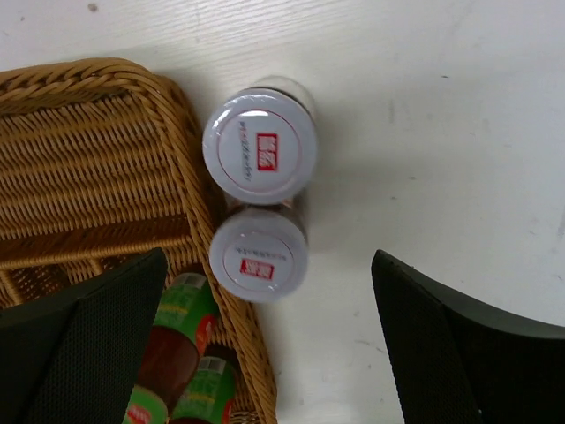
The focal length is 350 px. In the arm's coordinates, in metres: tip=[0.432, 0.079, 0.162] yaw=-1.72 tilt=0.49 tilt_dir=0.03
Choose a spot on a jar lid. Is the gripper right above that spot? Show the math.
Jar lid: pixel (259, 141)
Going straight down, the gripper lands at: (292, 167)
Gap right in the image ≈ -0.011 m
Gap up in the image ≈ 0.039 m
Image right, in the arm's axes = (cos(yaw), sin(yaw)) = (cos(-1.72), sin(-1.72)) = (-0.149, -0.989)
Image up, in the arm's axes = (-sin(yaw), cos(yaw)) = (0.989, -0.149)
Move = gap right · image right + gap up · image up = -0.011 · (-0.149, -0.989) + 0.039 · (0.989, -0.149) = (0.040, 0.005) m
New position = tip + move = (0.432, 0.079) + (0.040, 0.005) = (0.472, 0.084) m
Distance to move = √(0.040² + 0.005²) = 0.040 m
Lined up (within 0.02 m)? 0.040 ≥ 0.02, so no
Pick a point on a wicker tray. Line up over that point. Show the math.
Wicker tray: pixel (104, 180)
Going straight down, the gripper lands at: (292, 167)
Gap right in the image ≈ -0.160 m
Gap up in the image ≈ -0.014 m
Image right, in the arm's axes = (cos(yaw), sin(yaw)) = (cos(-1.72), sin(-1.72)) = (-0.149, -0.989)
Image up, in the arm's axes = (-sin(yaw), cos(yaw)) = (0.989, -0.149)
Move = gap right · image right + gap up · image up = -0.160 · (-0.149, -0.989) + (-0.014) · (0.989, -0.149) = (0.010, 0.160) m
New position = tip + move = (0.432, 0.079) + (0.010, 0.160) = (0.442, 0.239) m
Distance to move = √(0.010² + 0.160²) = 0.160 m
Lined up before moving (within 0.02 m)? 0.160 ≥ 0.02, so no
